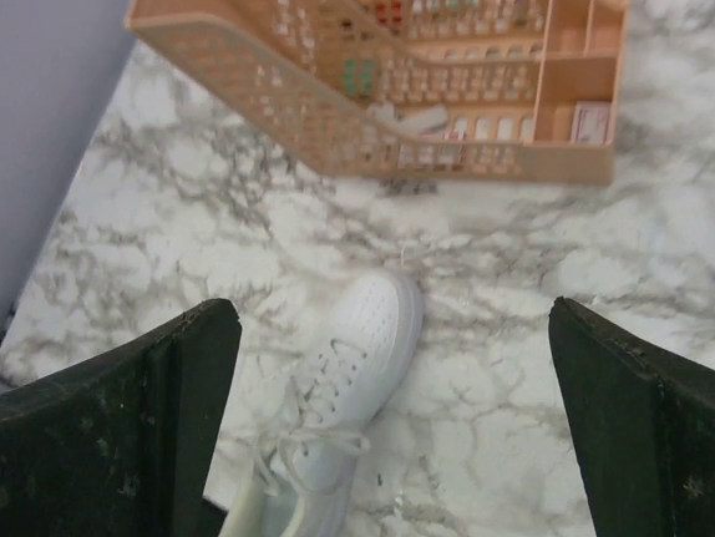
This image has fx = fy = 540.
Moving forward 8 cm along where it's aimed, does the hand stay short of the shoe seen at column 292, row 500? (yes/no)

no

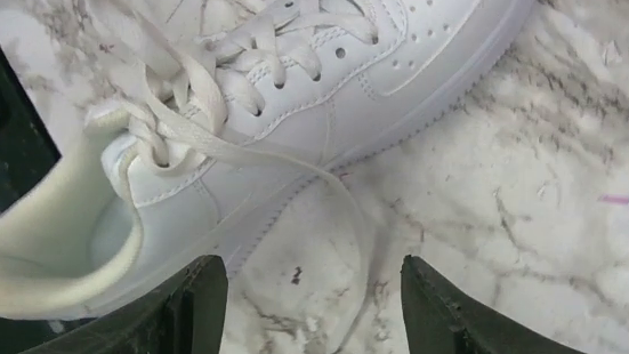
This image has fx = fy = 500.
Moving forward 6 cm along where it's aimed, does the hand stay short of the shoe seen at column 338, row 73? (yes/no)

yes

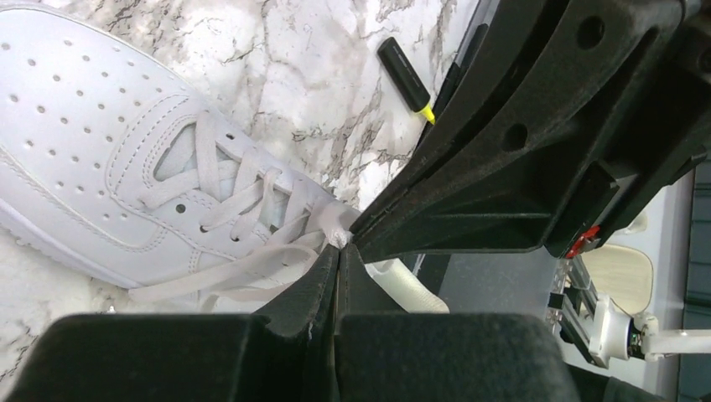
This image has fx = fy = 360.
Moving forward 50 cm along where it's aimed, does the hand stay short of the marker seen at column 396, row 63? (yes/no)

no

